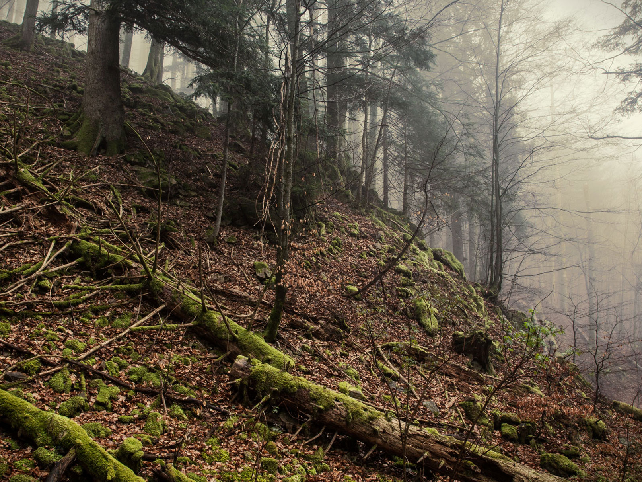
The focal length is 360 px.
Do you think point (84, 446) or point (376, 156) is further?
point (376, 156)

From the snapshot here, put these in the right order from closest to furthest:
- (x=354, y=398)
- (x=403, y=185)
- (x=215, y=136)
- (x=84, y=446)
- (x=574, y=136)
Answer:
(x=84, y=446), (x=354, y=398), (x=574, y=136), (x=215, y=136), (x=403, y=185)

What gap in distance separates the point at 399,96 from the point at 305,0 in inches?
465

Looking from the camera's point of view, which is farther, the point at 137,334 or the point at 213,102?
the point at 213,102

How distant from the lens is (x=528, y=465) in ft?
16.6

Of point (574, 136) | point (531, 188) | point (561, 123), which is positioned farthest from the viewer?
point (531, 188)

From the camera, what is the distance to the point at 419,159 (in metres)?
16.9

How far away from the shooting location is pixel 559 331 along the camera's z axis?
5.49m

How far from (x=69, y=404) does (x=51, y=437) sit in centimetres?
62

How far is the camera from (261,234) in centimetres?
899

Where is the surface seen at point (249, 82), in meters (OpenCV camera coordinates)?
(-1.55, -3.53, 8.29)

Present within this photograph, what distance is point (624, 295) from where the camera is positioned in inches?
1498

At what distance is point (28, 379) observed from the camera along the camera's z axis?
390 cm

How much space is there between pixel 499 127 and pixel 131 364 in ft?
42.6

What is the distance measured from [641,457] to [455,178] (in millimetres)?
12218

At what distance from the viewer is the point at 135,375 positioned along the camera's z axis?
4589 millimetres

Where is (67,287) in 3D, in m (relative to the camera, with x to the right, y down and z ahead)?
(-3.56, 0.67, 5.41)

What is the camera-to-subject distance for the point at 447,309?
10.1m

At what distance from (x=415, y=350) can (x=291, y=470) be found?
4.25 m

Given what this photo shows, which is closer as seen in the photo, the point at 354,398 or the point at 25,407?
the point at 25,407

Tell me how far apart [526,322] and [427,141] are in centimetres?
1331

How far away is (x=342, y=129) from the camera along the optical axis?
38.8 ft

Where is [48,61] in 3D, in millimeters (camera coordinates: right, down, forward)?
(-9439, -6241, 13519)
